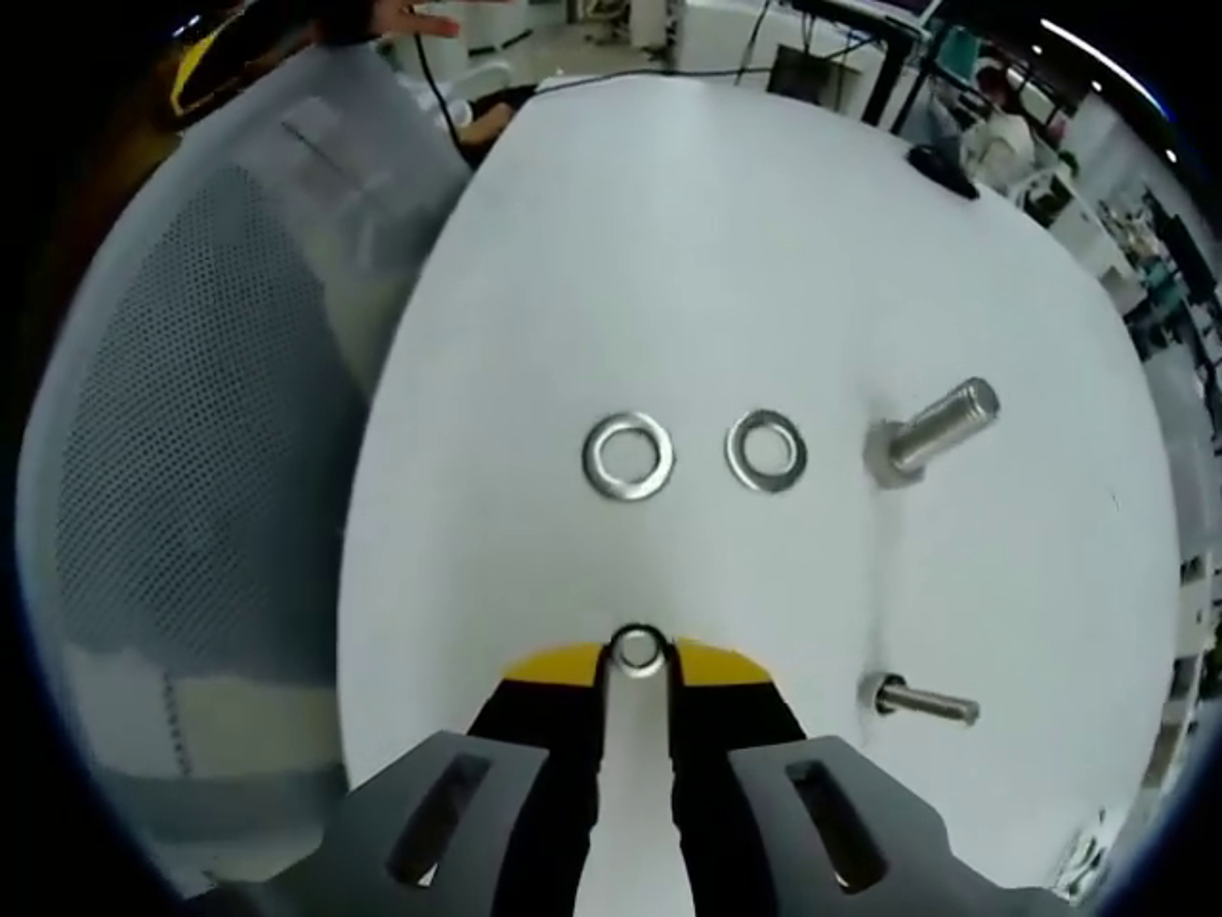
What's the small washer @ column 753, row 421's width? 35 mm
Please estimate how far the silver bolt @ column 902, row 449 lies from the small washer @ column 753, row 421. 67 mm
